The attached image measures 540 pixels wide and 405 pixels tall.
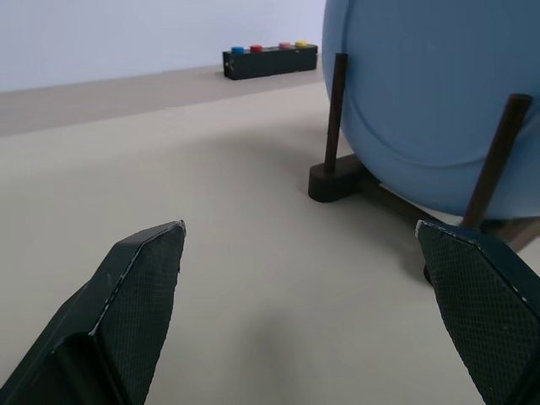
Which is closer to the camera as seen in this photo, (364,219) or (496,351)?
(496,351)

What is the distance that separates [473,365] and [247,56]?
0.570 metres

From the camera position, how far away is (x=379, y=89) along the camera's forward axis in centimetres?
18.7

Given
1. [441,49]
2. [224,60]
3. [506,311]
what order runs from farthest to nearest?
[224,60] → [441,49] → [506,311]

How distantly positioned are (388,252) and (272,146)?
0.163 meters

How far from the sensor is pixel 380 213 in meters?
0.225

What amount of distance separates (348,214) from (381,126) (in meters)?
0.062

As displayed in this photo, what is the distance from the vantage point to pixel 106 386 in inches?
2.33

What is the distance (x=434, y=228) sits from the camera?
9.4 centimetres

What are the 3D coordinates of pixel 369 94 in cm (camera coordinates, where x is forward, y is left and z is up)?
(19.4, -5.8, 6.4)

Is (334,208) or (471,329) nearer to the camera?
(471,329)

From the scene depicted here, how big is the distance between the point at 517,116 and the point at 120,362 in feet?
0.511

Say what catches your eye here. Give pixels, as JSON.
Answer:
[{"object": "blue plate", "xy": [430, 93]}]

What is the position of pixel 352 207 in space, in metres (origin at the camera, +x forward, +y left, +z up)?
(0.232, -0.057, -0.002)

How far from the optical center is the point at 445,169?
170mm

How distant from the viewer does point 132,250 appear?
0.072 meters

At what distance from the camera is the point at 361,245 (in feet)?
0.643

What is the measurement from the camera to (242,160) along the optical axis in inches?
11.27
